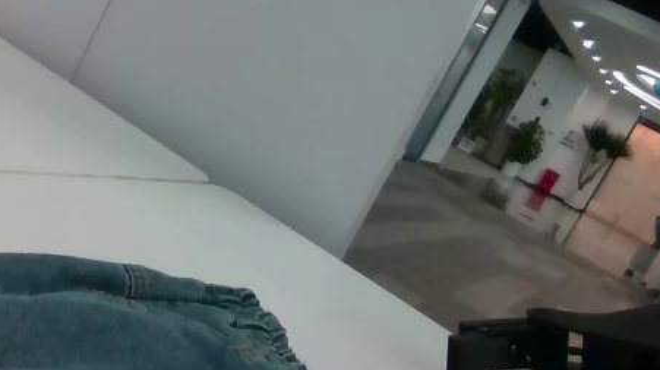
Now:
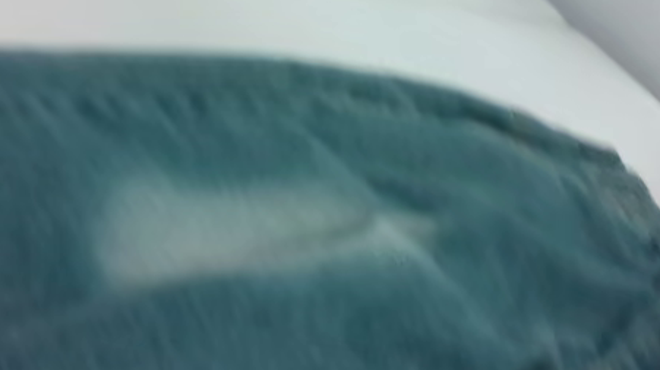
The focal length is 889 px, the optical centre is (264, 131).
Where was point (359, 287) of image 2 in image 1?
out of view
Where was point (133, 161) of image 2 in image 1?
out of view
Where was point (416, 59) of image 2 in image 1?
[14, 233]
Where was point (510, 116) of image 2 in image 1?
[122, 274]
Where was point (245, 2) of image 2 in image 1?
out of view
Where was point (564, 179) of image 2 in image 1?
[187, 331]
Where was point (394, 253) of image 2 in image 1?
out of view
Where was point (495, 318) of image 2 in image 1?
out of view
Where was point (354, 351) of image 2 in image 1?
out of view
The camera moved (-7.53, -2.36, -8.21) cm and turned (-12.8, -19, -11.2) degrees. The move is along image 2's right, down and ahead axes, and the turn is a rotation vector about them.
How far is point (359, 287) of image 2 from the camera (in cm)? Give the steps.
Same point in image 1: out of view, so can't triangulate
Depth ≈ 35.4 cm
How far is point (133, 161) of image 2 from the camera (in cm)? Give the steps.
Same point in image 1: out of view, so can't triangulate
Depth ≈ 37.4 cm
